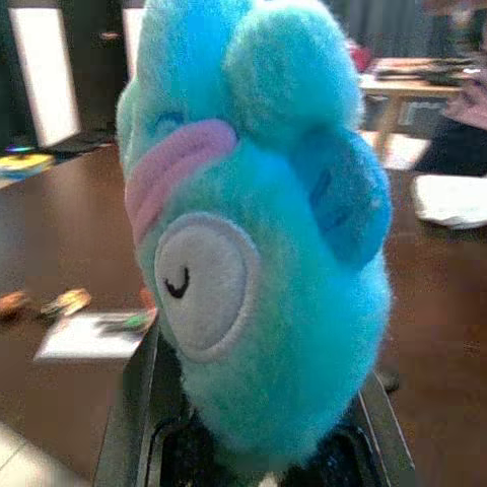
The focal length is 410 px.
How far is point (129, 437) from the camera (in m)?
0.061
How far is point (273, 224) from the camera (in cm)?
5.8
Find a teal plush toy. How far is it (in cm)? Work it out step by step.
Location: (259, 207)
Edges: (137, 253), (388, 198)
Apparent span = √((388 - 137)² + (253 - 198)²) = 257 px
True span ≈ 4.0 cm
Depth = focal length × true span / apparent span = 410 × 4.0 / 257 = 6.4 cm
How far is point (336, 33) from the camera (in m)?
0.063
